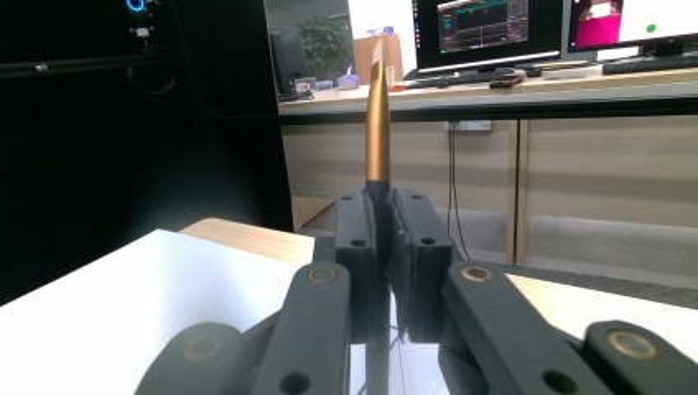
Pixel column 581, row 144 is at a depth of 1.2 metres.
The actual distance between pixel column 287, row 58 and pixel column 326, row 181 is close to 0.8 metres.
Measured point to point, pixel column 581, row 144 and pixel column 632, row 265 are 0.6 metres apart.
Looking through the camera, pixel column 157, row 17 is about 1.4 metres away.
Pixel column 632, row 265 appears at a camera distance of 1.4 metres.
